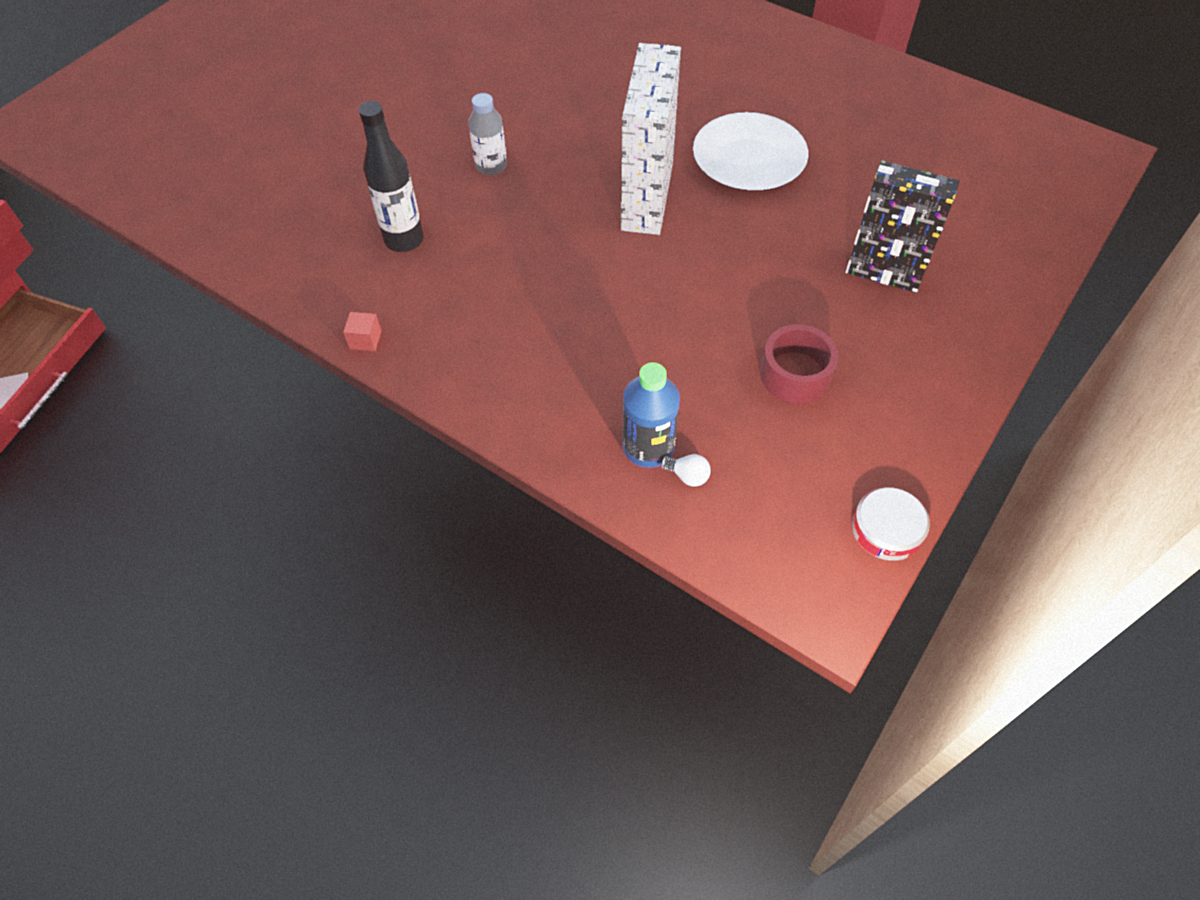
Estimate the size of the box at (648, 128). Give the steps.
Physical size ≈ 25.7 cm
Endpoints: (641, 232), (654, 44)
Apparent size = √((654 − 641)² + (232 − 44)²) = 188 px
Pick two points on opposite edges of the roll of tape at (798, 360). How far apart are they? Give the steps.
Physical size ≈ 10.8 cm
Endpoints: (785, 400), (810, 326)
Apparent size = √((810 − 785)² + (400 − 326)²) = 78 px
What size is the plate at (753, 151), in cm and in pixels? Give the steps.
Physical size ≈ 17.7 cm
Endpoints: (694, 151), (807, 151)
Apparent size = 807 − 694 = 113 px
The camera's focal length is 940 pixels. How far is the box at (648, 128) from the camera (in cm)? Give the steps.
Distance = focal length × physical size / apparent size = 940 × 25.7 / 188 = 128.5 cm
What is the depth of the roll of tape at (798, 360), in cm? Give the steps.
Distance = focal length × physical size / apparent size = 940 × 10.8 / 78 = 130.2 cm
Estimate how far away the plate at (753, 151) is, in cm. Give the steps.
Distance = focal length × physical size / apparent size = 940 × 17.7 / 113 = 147.2 cm
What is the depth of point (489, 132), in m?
1.414
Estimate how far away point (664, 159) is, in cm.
129.0
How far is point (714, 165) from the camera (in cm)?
147.8
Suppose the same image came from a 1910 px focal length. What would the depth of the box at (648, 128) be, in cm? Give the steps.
Distance = focal length × physical size / apparent size = 1910 × 25.7 / 188 = 261.1 cm
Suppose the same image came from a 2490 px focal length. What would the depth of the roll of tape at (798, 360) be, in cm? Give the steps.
Distance = focal length × physical size / apparent size = 2490 × 10.8 / 78 = 344.8 cm
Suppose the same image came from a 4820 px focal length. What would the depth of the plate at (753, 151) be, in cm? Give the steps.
Distance = focal length × physical size / apparent size = 4820 × 17.7 / 113 = 755.0 cm
